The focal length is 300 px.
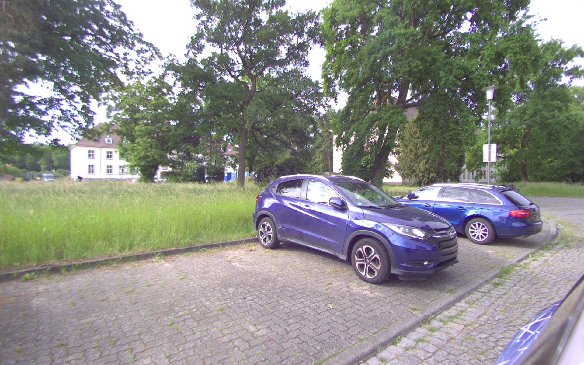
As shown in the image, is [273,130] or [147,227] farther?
[273,130]

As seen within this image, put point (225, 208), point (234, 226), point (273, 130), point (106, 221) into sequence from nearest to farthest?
point (106, 221)
point (234, 226)
point (225, 208)
point (273, 130)

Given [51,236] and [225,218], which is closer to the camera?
[51,236]

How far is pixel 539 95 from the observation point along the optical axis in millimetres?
45281

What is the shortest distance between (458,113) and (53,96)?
29852 mm

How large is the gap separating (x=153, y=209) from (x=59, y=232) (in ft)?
7.19

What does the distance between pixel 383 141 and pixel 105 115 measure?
41.5m

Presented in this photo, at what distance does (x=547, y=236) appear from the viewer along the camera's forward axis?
329 inches

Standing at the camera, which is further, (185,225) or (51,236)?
(185,225)

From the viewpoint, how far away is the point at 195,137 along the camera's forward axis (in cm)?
4682

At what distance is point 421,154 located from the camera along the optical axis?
141ft

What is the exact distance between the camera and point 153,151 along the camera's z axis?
142 ft

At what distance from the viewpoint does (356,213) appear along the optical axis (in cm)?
482

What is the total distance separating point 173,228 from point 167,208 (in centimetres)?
162

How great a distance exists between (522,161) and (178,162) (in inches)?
2070

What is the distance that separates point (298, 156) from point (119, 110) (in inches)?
1440

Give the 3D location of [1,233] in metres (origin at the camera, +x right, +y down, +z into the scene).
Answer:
(-4.70, 0.86, 4.96)

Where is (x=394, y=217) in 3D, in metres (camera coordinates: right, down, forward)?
(1.57, 0.55, 4.47)

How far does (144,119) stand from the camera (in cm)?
4471

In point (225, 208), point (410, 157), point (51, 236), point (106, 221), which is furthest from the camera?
point (410, 157)

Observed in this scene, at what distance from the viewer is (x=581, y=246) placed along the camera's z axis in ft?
24.2

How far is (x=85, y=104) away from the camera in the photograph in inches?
895

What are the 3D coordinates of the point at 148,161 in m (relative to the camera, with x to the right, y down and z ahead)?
(-20.18, -2.45, 43.55)
